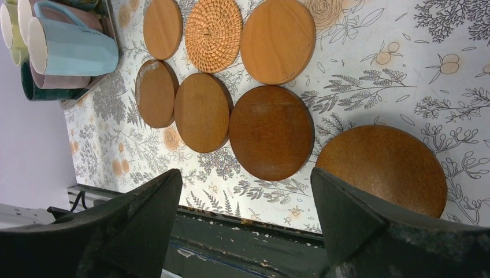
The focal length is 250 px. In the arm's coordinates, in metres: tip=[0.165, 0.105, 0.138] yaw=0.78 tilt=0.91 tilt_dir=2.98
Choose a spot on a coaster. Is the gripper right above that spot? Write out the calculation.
Coaster: at (271, 121)
Going straight down, the gripper lands at: (327, 139)
Gap right in the image ≈ -0.059 m
Gap up in the image ≈ 0.017 m
Image right, in the arm's axes = (cos(yaw), sin(yaw)) = (cos(0.78), sin(0.78)) = (0.711, 0.703)
Image up, in the arm's axes = (-sin(yaw), cos(yaw)) = (-0.703, 0.711)
Move = gap right × image right + gap up × image up = -0.059 × (0.711, 0.703) + 0.017 × (-0.703, 0.711) = (-0.054, -0.029) m
New position = tip + move = (0.165, 0.105) + (-0.054, -0.029) = (0.111, 0.076) m
Distance to move = √((-0.054)² + (-0.029)²) = 0.061 m
Lined up (within 0.02 m)? 0.061 ≥ 0.02, so no
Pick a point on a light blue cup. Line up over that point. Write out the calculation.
Light blue cup: at (72, 51)
Going straight down, the gripper lands at: (327, 139)
Gap right in the image ≈ -0.363 m
Gap up in the image ≈ 0.114 m
Image right, in the arm's axes = (cos(yaw), sin(yaw)) = (cos(0.78), sin(0.78)) = (0.711, 0.703)
Image up, in the arm's axes = (-sin(yaw), cos(yaw)) = (-0.703, 0.711)
Move = gap right × image right + gap up × image up = -0.363 × (0.711, 0.703) + 0.114 × (-0.703, 0.711) = (-0.338, -0.174) m
New position = tip + move = (0.165, 0.105) + (-0.338, -0.174) = (-0.173, -0.069) m
Distance to move = √((-0.338)² + (-0.174)²) = 0.380 m
Lined up already (within 0.02 m)? 0.380 ≥ 0.02, so no
